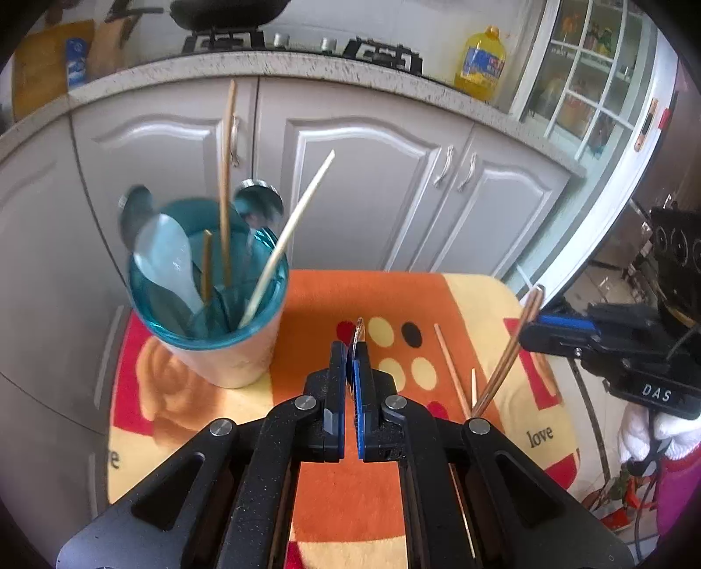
Prompt: Estimate the distance between the camera and the white spoon at (x=166, y=258). Give it in cm. Return JSON.
Response: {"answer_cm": 17.4}

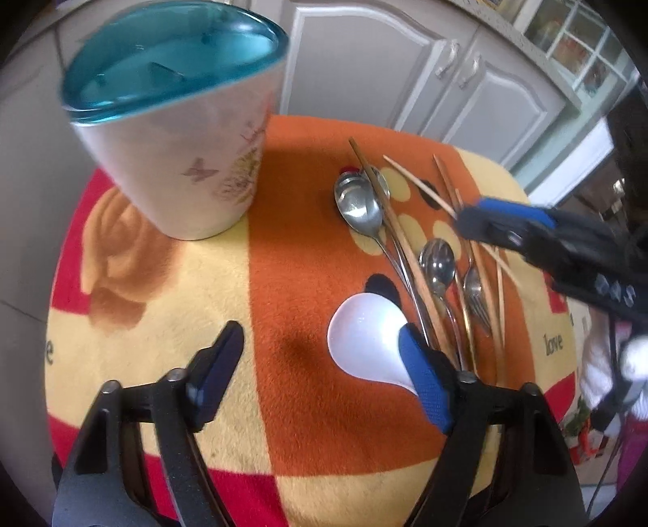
Prompt: Estimate the distance between the camera and the spot at (x=250, y=217). Give it in cm. Return JSON.
Response: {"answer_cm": 17.7}

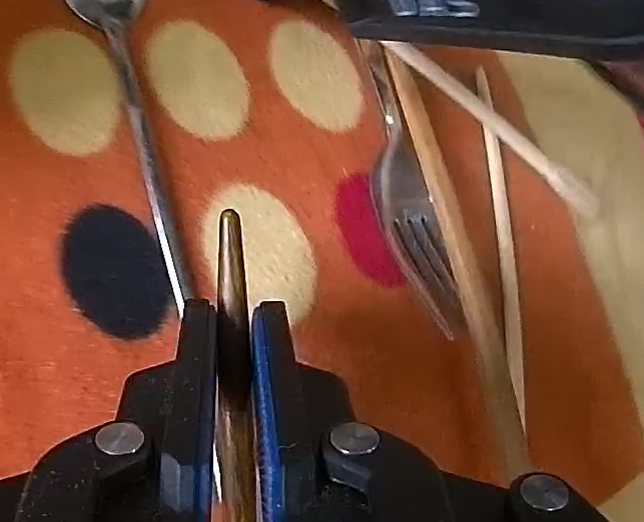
Prompt: Estimate the distance between the camera and the silver fork at (x=414, y=212). Give it in cm. Return JSON.
Response: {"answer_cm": 20.0}

